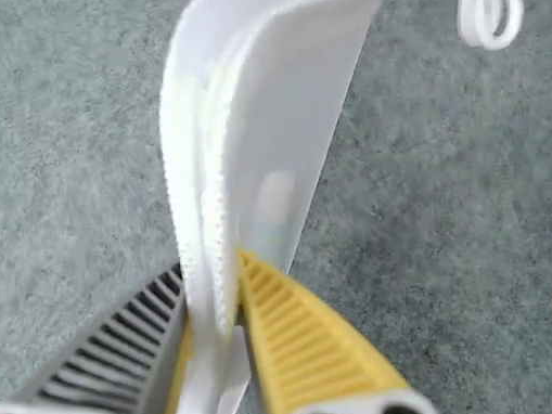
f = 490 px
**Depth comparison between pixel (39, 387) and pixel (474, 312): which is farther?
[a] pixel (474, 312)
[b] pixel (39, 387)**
a

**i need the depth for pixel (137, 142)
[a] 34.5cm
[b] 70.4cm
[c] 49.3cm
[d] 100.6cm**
a

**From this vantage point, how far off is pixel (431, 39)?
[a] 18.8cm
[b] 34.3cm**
b

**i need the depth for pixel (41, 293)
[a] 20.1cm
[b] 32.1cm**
b

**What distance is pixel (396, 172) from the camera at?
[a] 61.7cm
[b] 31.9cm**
b

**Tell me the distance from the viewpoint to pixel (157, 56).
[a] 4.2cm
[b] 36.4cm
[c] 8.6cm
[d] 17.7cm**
b

